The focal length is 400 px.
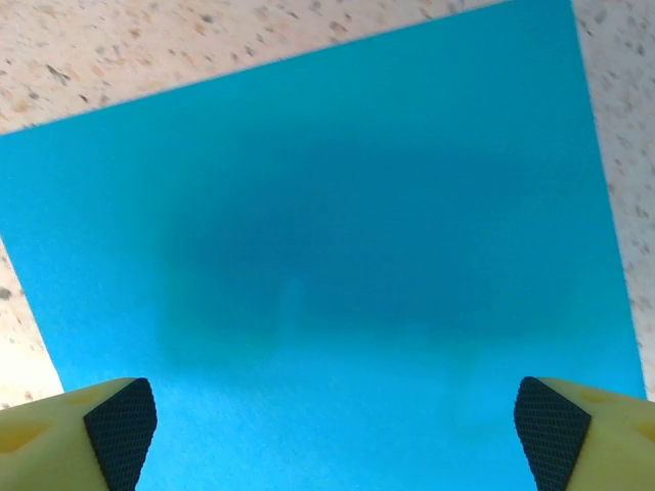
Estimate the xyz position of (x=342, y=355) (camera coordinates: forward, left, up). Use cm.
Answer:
(13.3, -0.4, -3.5)

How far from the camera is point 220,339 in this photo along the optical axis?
5.01 inches

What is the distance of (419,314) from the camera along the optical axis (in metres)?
0.13

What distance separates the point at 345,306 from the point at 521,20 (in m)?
0.11

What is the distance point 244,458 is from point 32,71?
13.4 centimetres

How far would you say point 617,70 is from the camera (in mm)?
133

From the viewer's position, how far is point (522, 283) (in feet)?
0.45

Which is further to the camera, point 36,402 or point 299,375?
point 299,375

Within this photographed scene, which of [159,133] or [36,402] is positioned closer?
[36,402]

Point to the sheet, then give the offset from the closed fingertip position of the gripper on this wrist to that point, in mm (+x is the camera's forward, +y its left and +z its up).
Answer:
[328, 234], offset (35, 2, 39)

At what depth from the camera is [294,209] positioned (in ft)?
0.41

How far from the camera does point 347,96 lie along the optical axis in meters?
0.12

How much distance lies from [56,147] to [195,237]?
0.05 m

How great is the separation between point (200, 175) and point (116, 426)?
2.82 inches

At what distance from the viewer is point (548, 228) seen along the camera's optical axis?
136mm

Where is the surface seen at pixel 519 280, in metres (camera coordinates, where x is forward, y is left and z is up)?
(0.137, -0.065, -0.011)

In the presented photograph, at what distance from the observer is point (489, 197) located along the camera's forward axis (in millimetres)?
133

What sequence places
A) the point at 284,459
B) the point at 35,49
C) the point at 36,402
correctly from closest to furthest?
the point at 36,402 → the point at 35,49 → the point at 284,459
